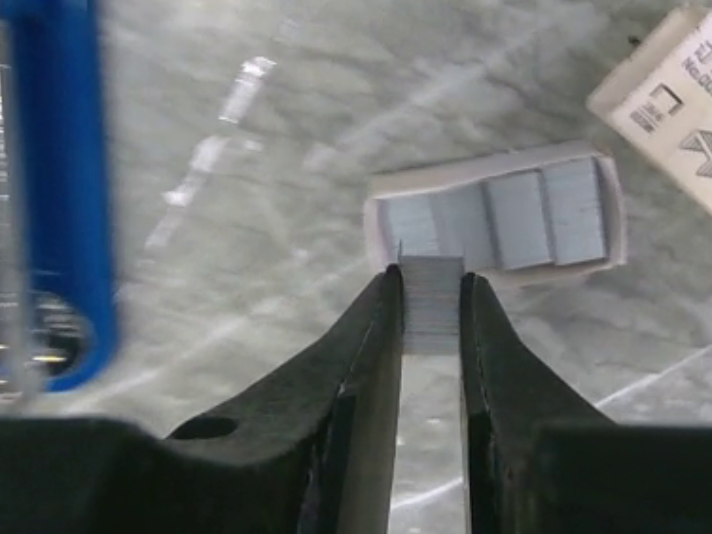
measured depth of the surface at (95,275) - 7.8 inches
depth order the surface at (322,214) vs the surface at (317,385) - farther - the surface at (322,214)
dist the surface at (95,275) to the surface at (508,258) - 4.1 inches
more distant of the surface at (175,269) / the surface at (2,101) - the surface at (175,269)
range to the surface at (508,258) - 7.0 inches
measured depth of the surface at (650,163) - 6.9 inches
